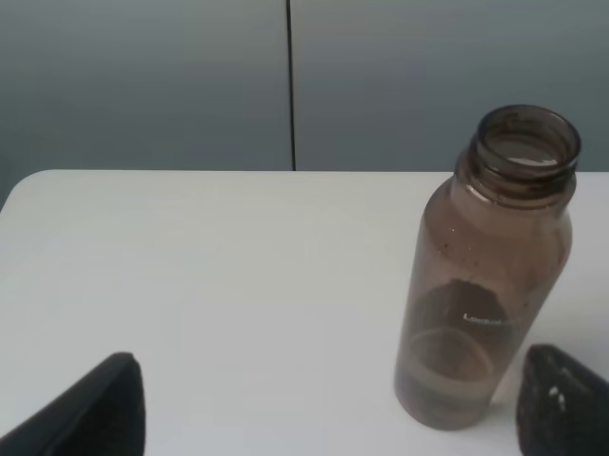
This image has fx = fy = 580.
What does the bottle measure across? approximately 6.3 centimetres
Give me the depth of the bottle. approximately 24.9 centimetres
